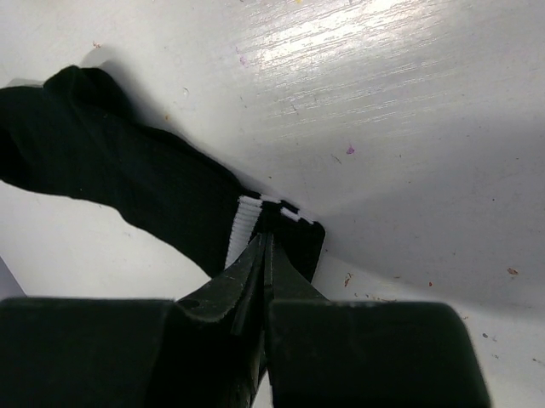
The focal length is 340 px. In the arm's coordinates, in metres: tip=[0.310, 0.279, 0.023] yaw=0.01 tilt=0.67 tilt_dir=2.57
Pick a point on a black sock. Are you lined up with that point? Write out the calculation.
Black sock: pixel (74, 142)
Spot straight below the gripper: (283, 230)
Offset right in the picture: about -0.139 m
Offset up in the picture: about 0.022 m
Picture right, in the arm's axes = (cos(yaw), sin(yaw)) = (cos(0.01), sin(0.01)) = (1.000, 0.010)
Picture up, in the arm's axes = (-sin(yaw), cos(yaw)) = (-0.010, 1.000)
Move = offset right * picture right + offset up * picture up = -0.139 * (1.000, 0.010) + 0.022 * (-0.010, 1.000) = (-0.139, 0.021) m
Goal = tip + move = (0.310, 0.279) + (-0.139, 0.021) = (0.171, 0.300) m
Distance to move = sqrt((-0.139)^2 + 0.021^2) = 0.141 m
Lined up (within 0.02 m)? 0.141 >= 0.02, so no
